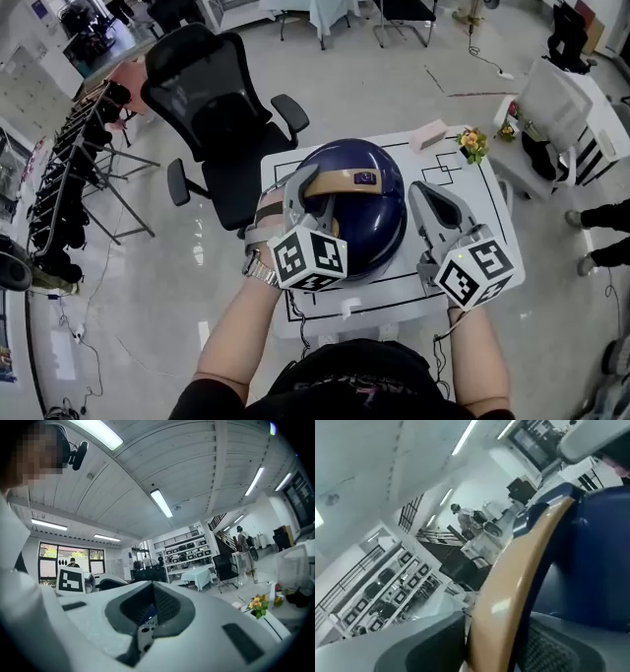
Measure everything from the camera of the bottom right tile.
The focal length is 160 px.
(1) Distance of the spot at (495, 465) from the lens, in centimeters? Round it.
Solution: I'd estimate 469 centimeters.
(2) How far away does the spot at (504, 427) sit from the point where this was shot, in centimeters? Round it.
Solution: That's 473 centimeters.
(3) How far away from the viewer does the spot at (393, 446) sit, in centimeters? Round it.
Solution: It's roughly 213 centimeters from the lens.
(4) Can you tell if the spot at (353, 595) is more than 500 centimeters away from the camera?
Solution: No
